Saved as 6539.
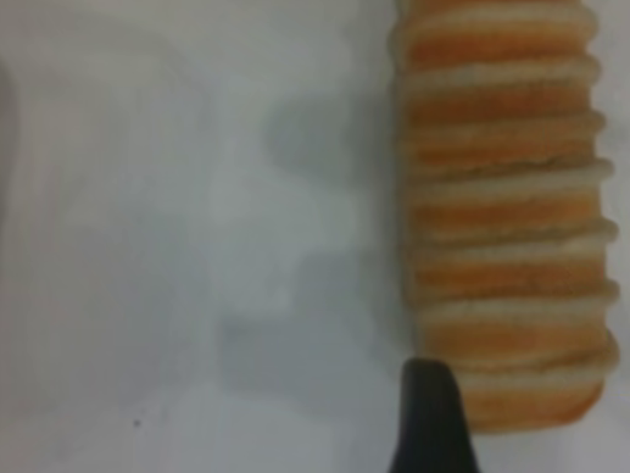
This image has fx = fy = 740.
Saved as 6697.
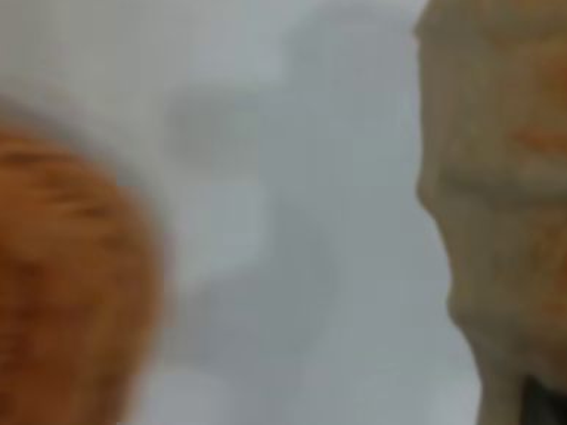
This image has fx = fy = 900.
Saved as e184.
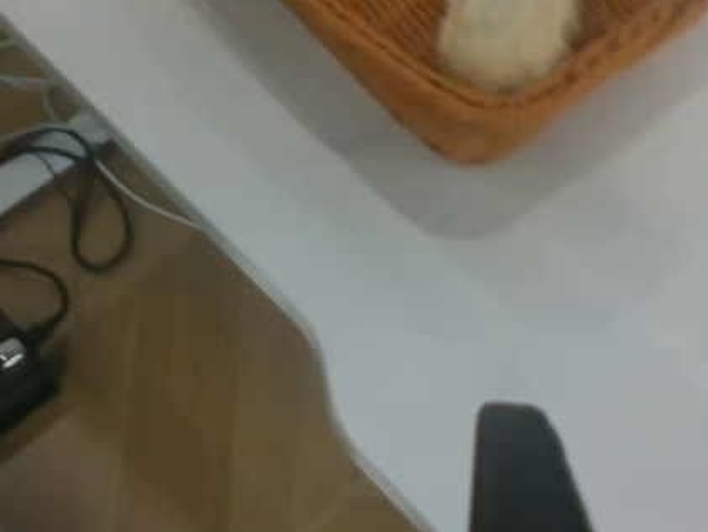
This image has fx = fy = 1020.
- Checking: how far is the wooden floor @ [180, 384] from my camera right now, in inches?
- Roughly 49 inches from the viewpoint.
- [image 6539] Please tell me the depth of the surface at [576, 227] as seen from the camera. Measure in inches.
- Estimated at 8 inches.
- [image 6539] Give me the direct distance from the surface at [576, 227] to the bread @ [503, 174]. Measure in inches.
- That's roughly 1 inch.
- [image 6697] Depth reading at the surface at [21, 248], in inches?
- I'd estimate 12 inches.
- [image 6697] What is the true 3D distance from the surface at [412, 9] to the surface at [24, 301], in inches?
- Around 7 inches, point to point.
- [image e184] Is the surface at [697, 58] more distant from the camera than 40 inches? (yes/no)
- no
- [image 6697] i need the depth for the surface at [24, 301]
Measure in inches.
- Maybe 12 inches.
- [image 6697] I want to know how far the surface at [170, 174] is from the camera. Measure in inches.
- 13 inches or so.
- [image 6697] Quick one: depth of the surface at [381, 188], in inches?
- Roughly 13 inches.
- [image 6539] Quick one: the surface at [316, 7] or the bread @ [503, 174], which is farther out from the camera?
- The more distant is the surface at [316, 7].
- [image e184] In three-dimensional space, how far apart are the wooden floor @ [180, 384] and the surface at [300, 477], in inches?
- roughly 7 inches
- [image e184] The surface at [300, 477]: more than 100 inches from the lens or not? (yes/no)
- no
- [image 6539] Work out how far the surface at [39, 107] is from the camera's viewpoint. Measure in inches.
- Approximately 9 inches.
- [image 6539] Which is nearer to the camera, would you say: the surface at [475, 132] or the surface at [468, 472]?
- The surface at [468, 472] is nearer the lens.
